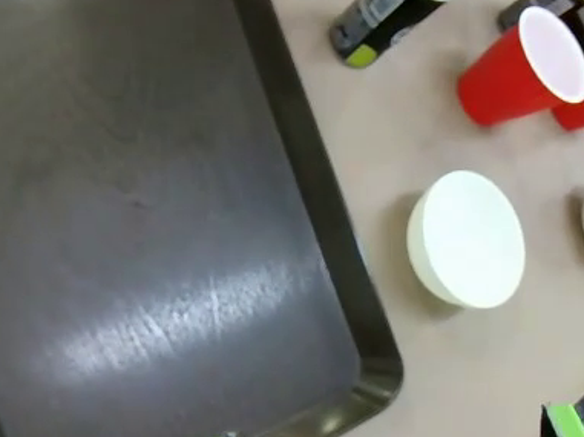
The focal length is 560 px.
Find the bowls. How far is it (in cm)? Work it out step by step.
Pixel: (466, 238)
Edge pixels: (465, 170), (465, 307)
Size in pixels = 307 - 170 = 137 px
Physical size ~ 11.4 cm
Depth = focal length * physical size / size in pixels = 560 * 11.4 / 137 = 46.6 cm
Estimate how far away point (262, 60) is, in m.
0.411
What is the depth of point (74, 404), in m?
0.288
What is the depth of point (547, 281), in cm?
53.4
